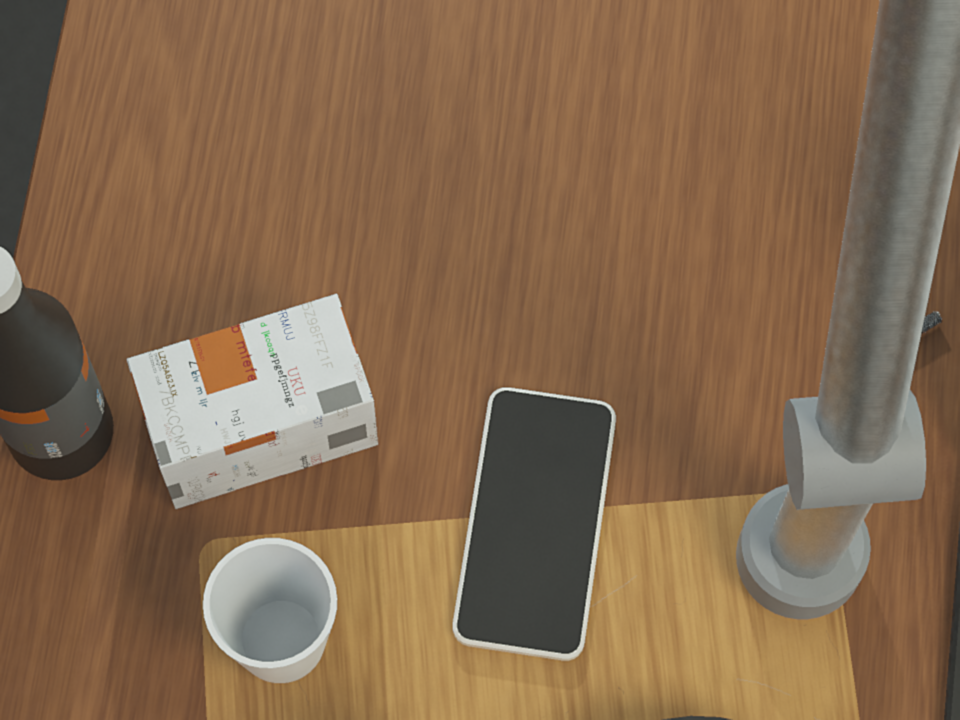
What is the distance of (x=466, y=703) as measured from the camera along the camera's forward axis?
1290mm

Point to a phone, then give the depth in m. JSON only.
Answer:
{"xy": [534, 524], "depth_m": 1.317}

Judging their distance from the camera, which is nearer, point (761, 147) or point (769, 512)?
point (769, 512)

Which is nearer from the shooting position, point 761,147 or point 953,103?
point 953,103

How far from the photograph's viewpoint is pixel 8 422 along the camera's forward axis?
1.243m

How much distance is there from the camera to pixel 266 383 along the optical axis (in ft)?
4.174

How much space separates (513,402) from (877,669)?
24.7 cm

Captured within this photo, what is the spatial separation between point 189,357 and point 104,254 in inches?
5.24

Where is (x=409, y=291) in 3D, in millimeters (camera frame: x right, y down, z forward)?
(-40, -39, 1373)

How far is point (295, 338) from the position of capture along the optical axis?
1281mm

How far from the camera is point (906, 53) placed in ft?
2.964

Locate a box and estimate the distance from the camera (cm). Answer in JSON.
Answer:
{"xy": [255, 401], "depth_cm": 126.9}

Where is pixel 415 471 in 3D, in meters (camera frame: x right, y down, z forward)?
(-0.036, 0.062, 1.336)

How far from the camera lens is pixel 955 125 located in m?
0.938

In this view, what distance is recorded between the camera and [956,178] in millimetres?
1400

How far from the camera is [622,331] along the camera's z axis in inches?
53.76

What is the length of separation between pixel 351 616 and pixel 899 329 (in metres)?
0.401

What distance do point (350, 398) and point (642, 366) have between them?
184 mm

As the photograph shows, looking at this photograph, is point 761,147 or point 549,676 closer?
point 549,676
